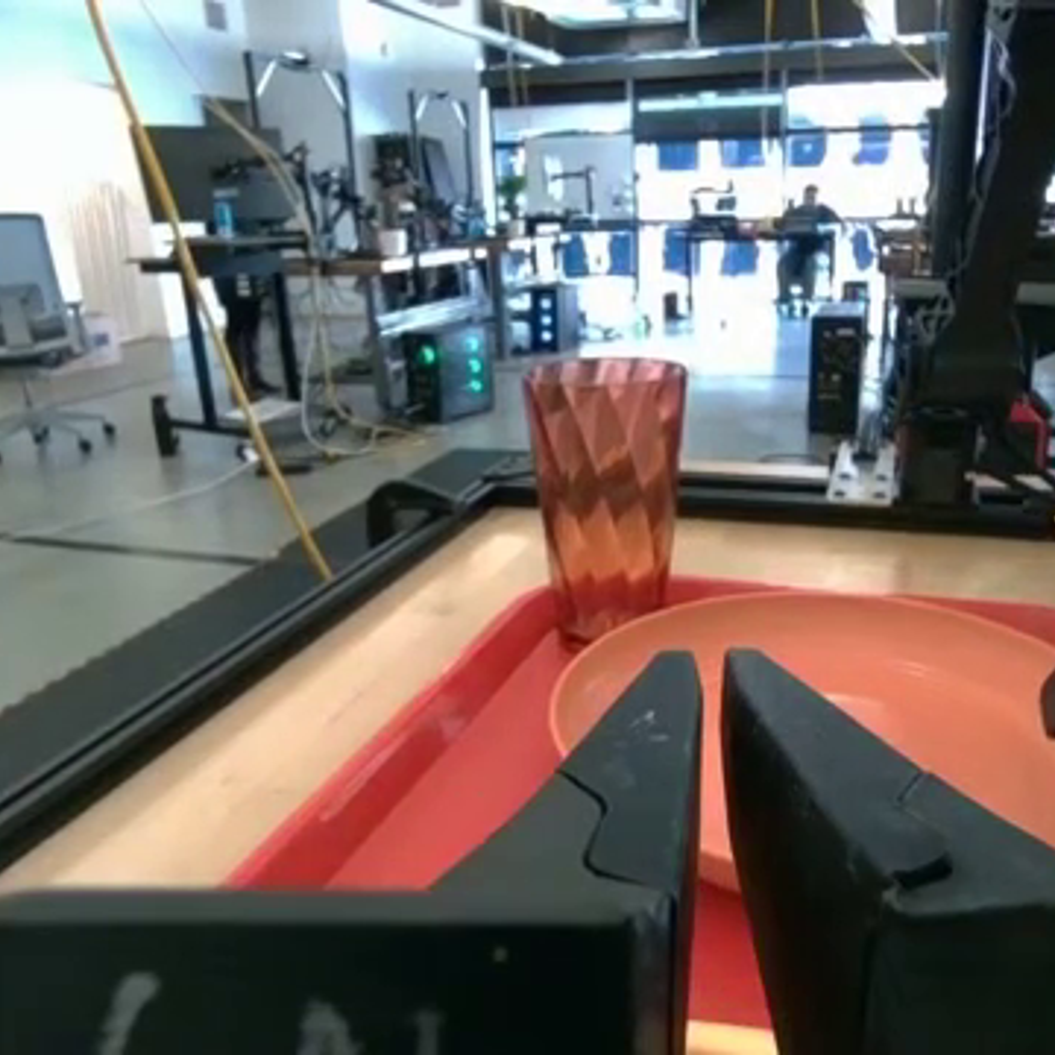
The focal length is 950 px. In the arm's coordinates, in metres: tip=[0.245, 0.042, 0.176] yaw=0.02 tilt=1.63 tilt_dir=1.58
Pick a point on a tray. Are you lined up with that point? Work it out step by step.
Tray: at (443, 775)
Where the gripper would land if lowered vertically: below the picture
Error right in the picture ≈ -0.101 m
Error up in the picture ≈ 0.277 m
Picture right, in the arm's axes = (cos(yaw), sin(yaw)) = (cos(0.02), sin(0.02)) = (1.000, 0.020)
Picture up, in the arm's axes = (-sin(yaw), cos(yaw)) = (-0.020, 1.000)
Move = error right · picture right + error up · picture up = -0.101 · (1.000, 0.020) + 0.277 · (-0.020, 1.000) = (-0.107, 0.275) m
Goal = tip + move = (0.245, 0.042) + (-0.107, 0.275) = (0.138, 0.317) m
Distance to move = √((-0.107)² + 0.275²) = 0.295 m
Lined up (within 0.02 m)? 0.295 ≥ 0.02, so no
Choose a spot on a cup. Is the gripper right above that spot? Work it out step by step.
Cup: at (602, 400)
Where the gripper would land if lowered vertically: below the picture
Error right in the picture ≈ -0.026 m
Error up in the picture ≈ 0.381 m
Picture right, in the arm's axes = (cos(yaw), sin(yaw)) = (cos(0.02), sin(0.02)) = (1.000, 0.020)
Picture up, in the arm's axes = (-sin(yaw), cos(yaw)) = (-0.020, 1.000)
Move = error right · picture right + error up · picture up = -0.026 · (1.000, 0.020) + 0.381 · (-0.020, 1.000) = (-0.034, 0.380) m
Goal = tip + move = (0.245, 0.042) + (-0.034, 0.380) = (0.211, 0.422) m
Distance to move = √((-0.034)² + 0.380²) = 0.382 m
Lined up (within 0.02 m)? 0.382 ≥ 0.02, so no
